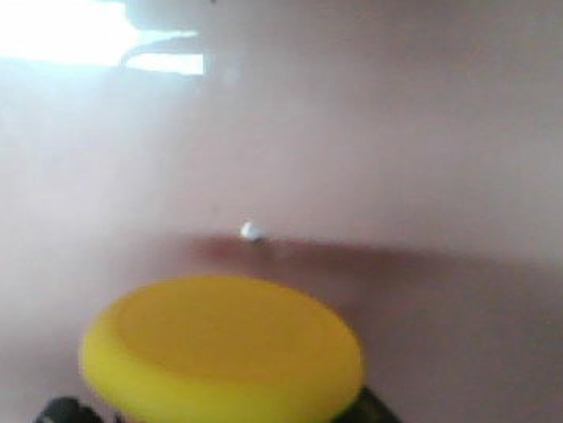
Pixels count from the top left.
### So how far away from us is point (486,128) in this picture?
5.5 inches

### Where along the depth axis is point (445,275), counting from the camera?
5.7 inches

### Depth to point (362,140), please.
5.4 inches

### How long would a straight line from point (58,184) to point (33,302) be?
0.9 inches

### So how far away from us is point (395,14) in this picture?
5.2 inches

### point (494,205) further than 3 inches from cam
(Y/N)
Y

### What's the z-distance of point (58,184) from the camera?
5.4 inches

